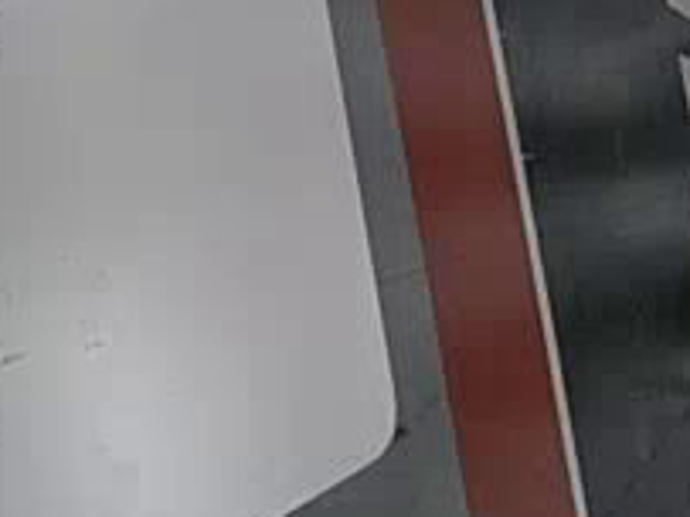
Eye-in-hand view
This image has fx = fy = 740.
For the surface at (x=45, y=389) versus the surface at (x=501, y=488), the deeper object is the surface at (x=501, y=488).
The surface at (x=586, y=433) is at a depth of 3.220 metres.
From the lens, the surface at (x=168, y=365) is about 0.416 metres away.
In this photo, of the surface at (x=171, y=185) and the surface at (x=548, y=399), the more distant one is the surface at (x=548, y=399).
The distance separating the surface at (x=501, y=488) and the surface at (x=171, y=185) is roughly 2.351 metres.
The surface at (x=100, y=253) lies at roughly 0.386 metres from the camera.
